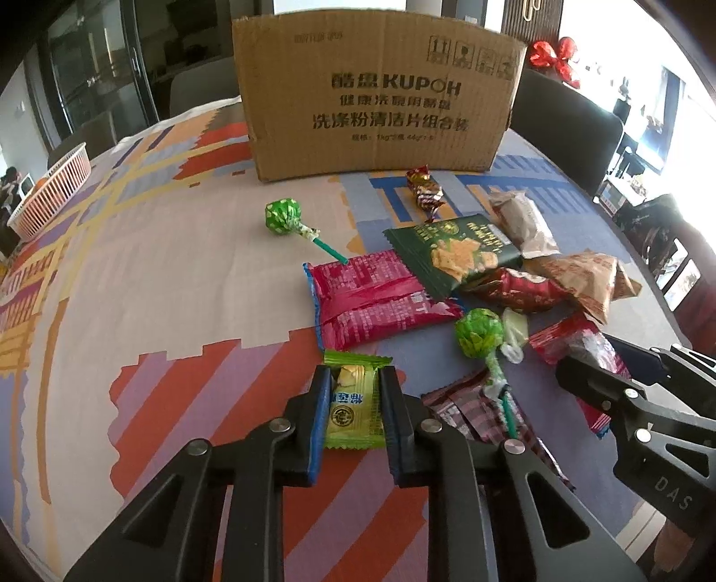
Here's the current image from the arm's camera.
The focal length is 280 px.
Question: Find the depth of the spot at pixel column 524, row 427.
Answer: Approximately 0.108 m

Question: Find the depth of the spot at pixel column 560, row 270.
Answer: Approximately 0.135 m

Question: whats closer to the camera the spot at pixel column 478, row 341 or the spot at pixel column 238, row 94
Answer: The spot at pixel column 478, row 341

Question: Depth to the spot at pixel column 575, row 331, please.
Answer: Approximately 0.113 m

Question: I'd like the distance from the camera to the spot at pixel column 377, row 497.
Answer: Approximately 0.101 m

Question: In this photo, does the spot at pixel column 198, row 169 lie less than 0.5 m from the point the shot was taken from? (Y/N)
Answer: Y

